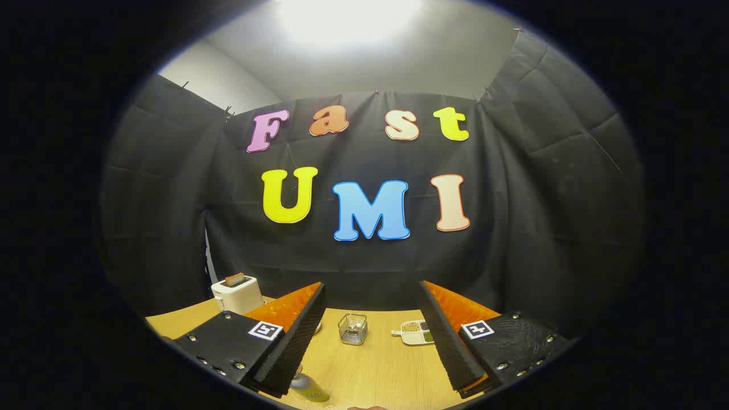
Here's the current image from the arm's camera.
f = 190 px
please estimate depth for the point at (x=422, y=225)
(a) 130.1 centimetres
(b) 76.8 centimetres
b
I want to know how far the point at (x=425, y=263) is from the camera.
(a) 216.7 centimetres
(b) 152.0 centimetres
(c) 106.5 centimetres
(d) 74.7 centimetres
d
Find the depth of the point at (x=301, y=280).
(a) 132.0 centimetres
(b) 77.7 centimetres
b
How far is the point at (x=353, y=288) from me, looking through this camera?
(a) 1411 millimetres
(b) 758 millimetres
b
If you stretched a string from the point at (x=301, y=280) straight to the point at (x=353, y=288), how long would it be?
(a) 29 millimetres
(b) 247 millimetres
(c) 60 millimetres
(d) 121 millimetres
b
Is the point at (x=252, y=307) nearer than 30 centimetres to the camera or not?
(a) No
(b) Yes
a
